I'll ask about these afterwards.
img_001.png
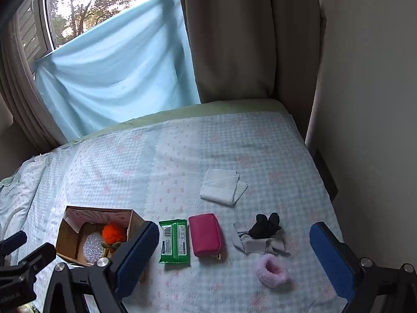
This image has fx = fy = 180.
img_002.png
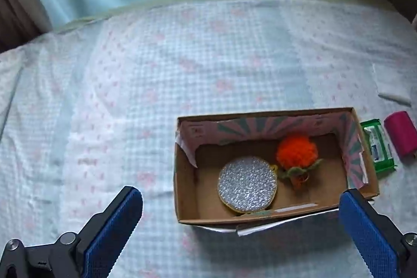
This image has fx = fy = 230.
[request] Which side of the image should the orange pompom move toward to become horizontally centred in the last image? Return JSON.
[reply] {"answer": "left"}
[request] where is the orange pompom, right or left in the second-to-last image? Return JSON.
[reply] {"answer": "left"}
